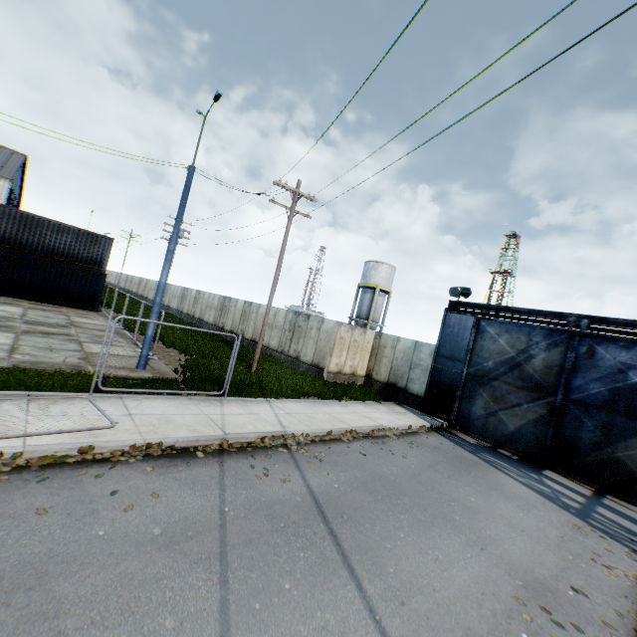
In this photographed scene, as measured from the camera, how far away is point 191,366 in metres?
13.9

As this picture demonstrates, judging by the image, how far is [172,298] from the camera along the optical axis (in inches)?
1561

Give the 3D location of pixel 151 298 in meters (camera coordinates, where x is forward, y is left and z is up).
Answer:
(46.56, 24.37, 2.98)

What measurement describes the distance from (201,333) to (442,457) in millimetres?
20429

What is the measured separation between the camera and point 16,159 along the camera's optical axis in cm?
4488

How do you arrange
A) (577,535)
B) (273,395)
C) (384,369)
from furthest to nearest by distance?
1. (384,369)
2. (273,395)
3. (577,535)

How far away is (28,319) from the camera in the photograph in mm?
15477

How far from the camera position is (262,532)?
5.04m

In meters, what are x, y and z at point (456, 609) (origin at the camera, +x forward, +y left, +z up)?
(4.46, -1.93, -4.08)

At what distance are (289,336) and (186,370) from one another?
8.56 m

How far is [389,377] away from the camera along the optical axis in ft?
61.0

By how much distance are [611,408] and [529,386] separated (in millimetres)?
2648

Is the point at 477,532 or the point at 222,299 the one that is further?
the point at 222,299

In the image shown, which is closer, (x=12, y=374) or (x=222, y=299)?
(x=12, y=374)

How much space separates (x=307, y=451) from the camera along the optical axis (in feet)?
28.2

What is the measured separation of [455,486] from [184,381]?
945 centimetres

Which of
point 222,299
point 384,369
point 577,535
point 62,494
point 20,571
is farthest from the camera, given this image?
point 222,299

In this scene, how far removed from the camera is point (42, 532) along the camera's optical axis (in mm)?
4047

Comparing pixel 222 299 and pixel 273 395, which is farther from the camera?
pixel 222 299

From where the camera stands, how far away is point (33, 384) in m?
8.12

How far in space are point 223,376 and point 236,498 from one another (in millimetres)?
7690

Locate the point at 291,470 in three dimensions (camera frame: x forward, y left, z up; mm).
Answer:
(7324, 629, -3490)

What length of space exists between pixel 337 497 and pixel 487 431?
1074cm
